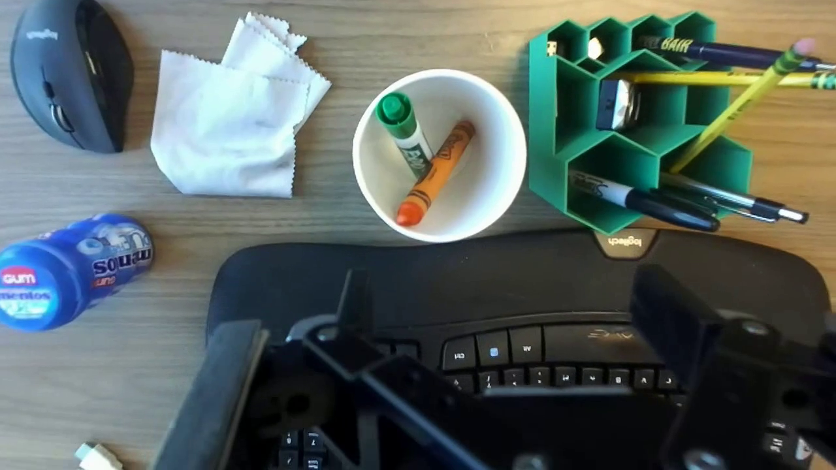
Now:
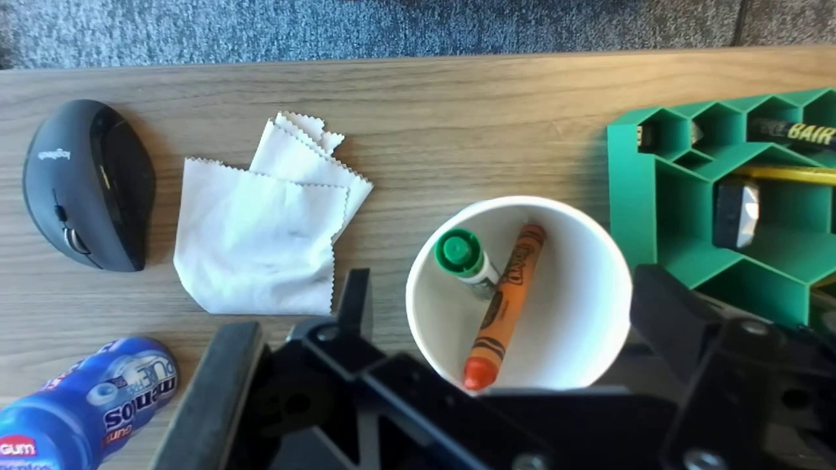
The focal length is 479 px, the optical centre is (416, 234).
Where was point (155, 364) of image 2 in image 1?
[134, 234]
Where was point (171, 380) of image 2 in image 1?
[147, 250]
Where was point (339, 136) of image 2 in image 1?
[302, 37]
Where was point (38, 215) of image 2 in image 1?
[27, 96]
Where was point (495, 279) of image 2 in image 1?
[428, 155]
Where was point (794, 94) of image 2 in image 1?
[671, 18]
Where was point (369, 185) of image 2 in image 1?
[328, 83]
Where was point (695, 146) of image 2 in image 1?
[595, 57]
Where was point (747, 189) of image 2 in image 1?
[621, 81]
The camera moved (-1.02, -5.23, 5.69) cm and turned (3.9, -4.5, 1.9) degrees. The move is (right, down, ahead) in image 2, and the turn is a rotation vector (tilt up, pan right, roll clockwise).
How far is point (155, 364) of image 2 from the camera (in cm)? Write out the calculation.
In image 1: (134, 234)
Lens distortion: small
With the camera's turn undone = (134, 234) rotated by (-3.9, 4.5, -1.9) degrees = (182, 274)
Disparity in y = 274 - 364 = -90 px
Pixels from centre = 274 - 234 = 40 px
Depth = (focal length * move down - pixels from centre * move ahead) / disparity = (479 * (-5.23) - 40 * 5.69) / (-90) = (-2505.17 - 227.6) / (-90) = -2732.77 / (-90) = 30.4 cm
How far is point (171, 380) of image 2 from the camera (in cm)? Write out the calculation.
In image 1: (147, 250)
Lens distortion: small
With the camera's turn undone = (147, 250) rotated by (-3.9, 4.5, -1.9) degrees = (194, 290)
Disparity in y = 290 - 380 = -90 px
Pixels from centre = 290 - 234 = 56 px
Depth = (focal length * move down - pixels from centre * move ahead) / disparity = (479 * (-5.23) - 56 * 5.69) / (-90) = (-2505.17 - 318.64) / (-90) = -2823.81 / (-90) = 31.4 cm
